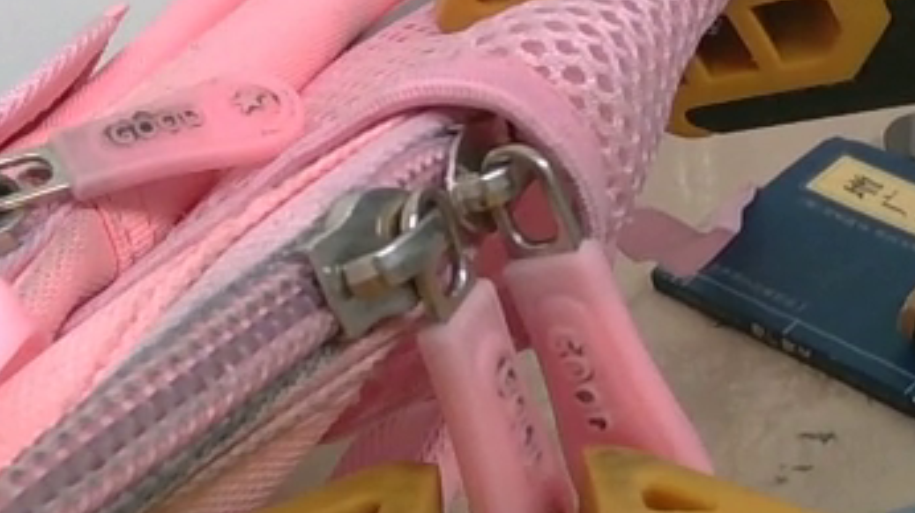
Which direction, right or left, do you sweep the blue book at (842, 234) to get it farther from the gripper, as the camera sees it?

right

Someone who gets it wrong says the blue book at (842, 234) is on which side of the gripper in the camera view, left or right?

left

